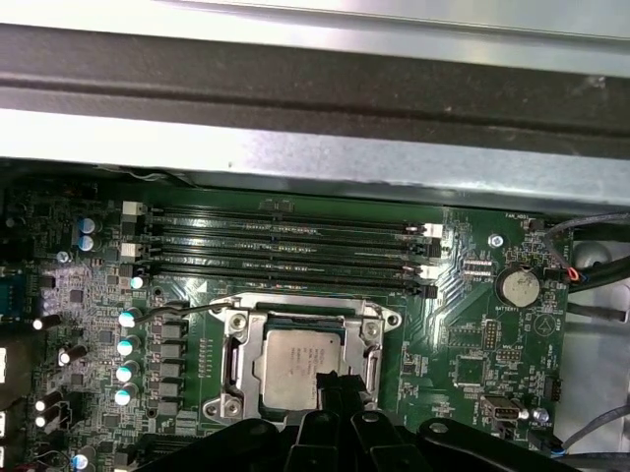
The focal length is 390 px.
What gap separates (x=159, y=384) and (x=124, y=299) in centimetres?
4.9

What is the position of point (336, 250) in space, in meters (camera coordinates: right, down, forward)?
(0.011, 0.005, 0.206)

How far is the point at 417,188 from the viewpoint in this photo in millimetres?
61

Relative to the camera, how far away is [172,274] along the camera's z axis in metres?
0.205

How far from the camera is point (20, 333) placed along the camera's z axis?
0.192 m

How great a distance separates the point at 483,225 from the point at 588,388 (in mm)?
123

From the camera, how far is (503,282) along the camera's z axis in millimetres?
205

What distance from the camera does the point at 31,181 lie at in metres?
0.202

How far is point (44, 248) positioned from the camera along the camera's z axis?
20.4 centimetres

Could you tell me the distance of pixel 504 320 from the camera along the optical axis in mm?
212

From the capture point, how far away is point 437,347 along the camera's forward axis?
0.211m

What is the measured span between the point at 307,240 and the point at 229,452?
4.85 inches

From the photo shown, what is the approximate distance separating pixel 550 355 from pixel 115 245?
0.244 m

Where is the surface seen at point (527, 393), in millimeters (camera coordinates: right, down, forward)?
(118, 85, 214)

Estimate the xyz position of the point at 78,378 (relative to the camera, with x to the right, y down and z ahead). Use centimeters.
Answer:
(-12.7, 7.3, 20.6)

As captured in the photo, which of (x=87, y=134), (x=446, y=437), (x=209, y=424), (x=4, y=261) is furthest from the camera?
(x=209, y=424)

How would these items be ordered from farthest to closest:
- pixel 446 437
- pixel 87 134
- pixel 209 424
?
pixel 209 424, pixel 446 437, pixel 87 134

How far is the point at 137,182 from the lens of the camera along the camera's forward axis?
202 mm

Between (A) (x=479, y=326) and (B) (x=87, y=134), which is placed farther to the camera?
(A) (x=479, y=326)

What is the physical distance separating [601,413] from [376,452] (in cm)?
21.5

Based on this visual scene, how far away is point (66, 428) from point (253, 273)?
0.125m

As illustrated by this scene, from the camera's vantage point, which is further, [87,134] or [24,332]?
[24,332]

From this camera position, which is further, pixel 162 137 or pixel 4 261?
pixel 4 261
